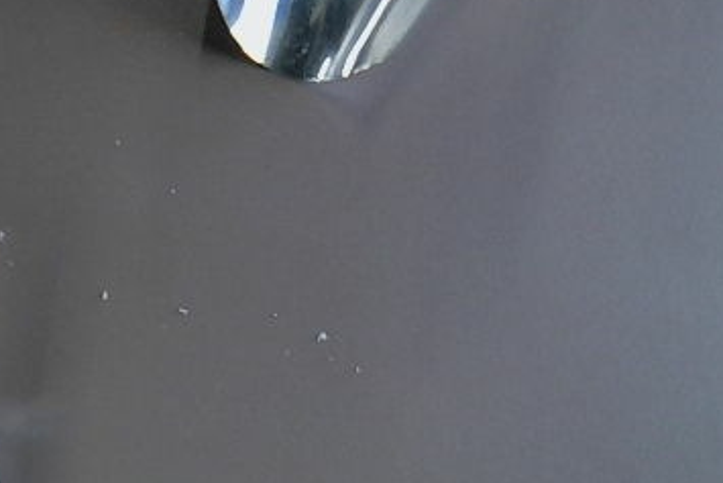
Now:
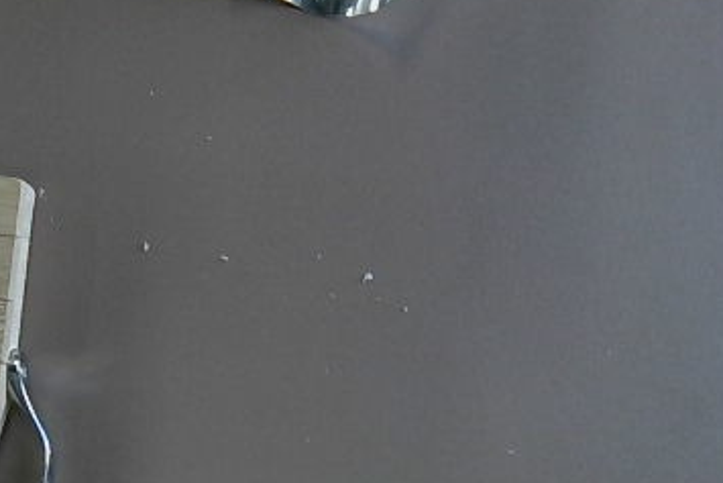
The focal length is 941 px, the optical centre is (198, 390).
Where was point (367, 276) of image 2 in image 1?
[322, 336]
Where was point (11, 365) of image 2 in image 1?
out of view
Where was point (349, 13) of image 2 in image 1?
[319, 78]
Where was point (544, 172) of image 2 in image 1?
[496, 245]
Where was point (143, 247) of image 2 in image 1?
[102, 296]
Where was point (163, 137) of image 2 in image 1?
[127, 187]
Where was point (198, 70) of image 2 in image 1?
[165, 123]
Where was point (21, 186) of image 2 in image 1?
out of view
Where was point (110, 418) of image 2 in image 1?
[62, 465]
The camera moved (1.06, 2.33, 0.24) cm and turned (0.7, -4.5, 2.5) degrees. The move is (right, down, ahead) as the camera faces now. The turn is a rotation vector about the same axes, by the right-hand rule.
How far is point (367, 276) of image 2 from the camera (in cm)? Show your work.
Same point in image 1: (322, 336)
Lens distortion: small
With the camera's turn undone = (322, 336) rotated by (-0.7, 4.5, -2.5) degrees = (396, 340)
Parallax in y = 340 - 276 = 64 px
Pixels from centre = 340 - 390 = -50 px
Depth = (focal length * move down - pixels from centre * move ahead) / parallax = (941 * 2.33 - (-50) * 0.24) / 64 = (2192.53 - (-12)) / 64 = 2204.53 / 64 = 34.4 cm
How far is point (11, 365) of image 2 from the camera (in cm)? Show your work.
Same point in image 1: out of view, so can't triangulate
Estimated depth ~ 33.7 cm
